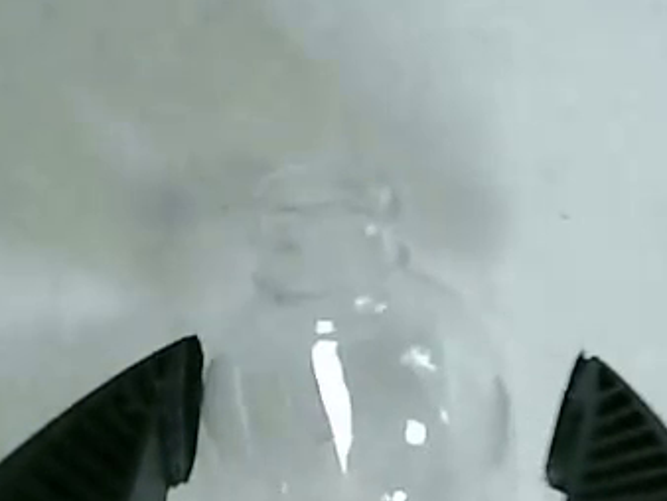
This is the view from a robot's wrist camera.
Prompt: 3 inches: is point <83, 275> farther than that from the camera?
1: Yes
2: No
Response: 1

Prompt: Depth to point <431, 296>, please.
1: 6.1 inches
2: 3.6 inches
Response: 1

Prompt: How far does the camera sit from point <308, 206>?
1: 2.3 inches
2: 3.7 inches
3: 1.5 inches
4: 5.8 inches
Response: 4

Prompt: For this image, determine the depth of point <630, 210>.
1: 3.1 inches
2: 1.6 inches
3: 6.2 inches
Response: 3

Prompt: 9 inches — is point <411, 239> closer than that to the camera?
1: No
2: Yes
Response: 2

